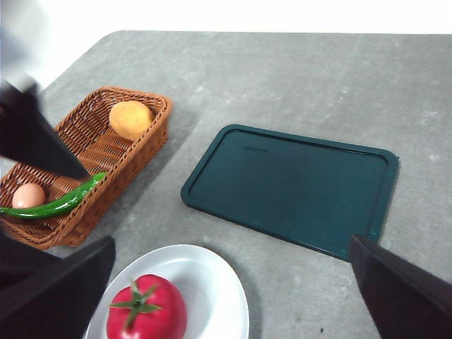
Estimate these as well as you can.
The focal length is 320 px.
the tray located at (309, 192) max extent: 269 mm.
